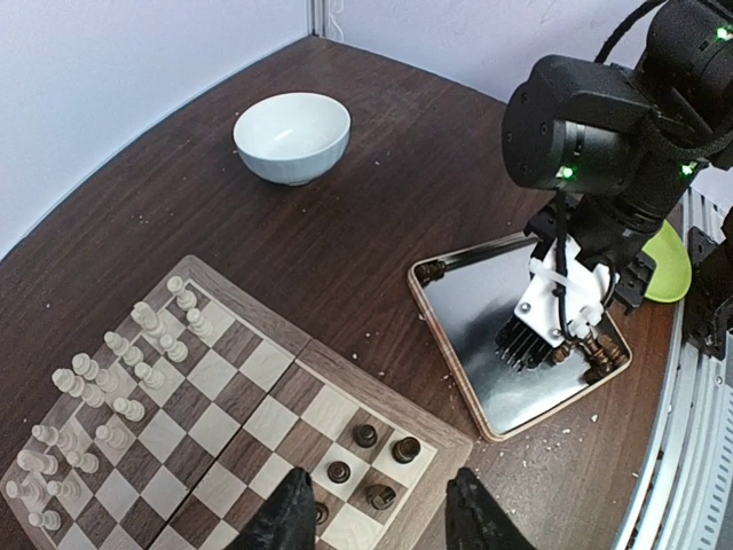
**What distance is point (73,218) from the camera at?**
about 36.5 centimeters

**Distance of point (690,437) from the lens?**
about 27.5 centimeters

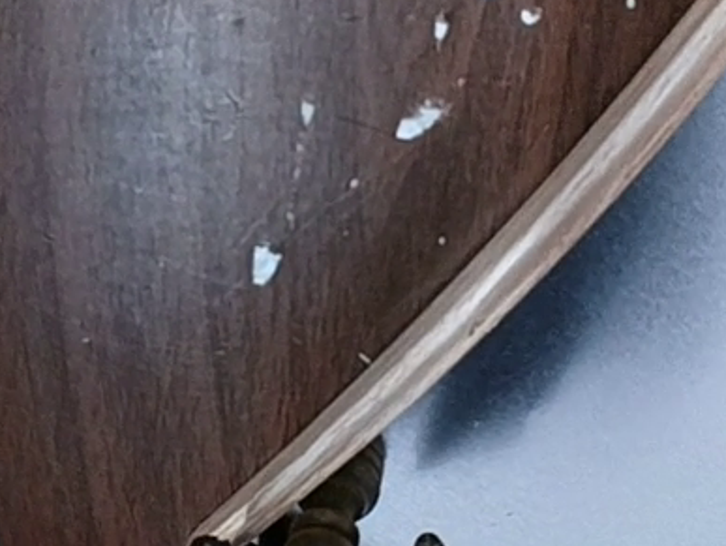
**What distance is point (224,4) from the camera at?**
about 8.6 centimeters

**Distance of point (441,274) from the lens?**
about 9.9 centimeters

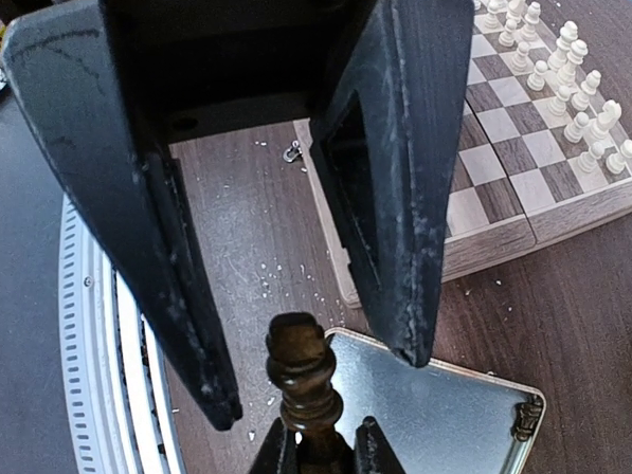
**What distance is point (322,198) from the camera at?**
about 26.3 centimeters

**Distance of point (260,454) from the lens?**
about 7.1 centimeters

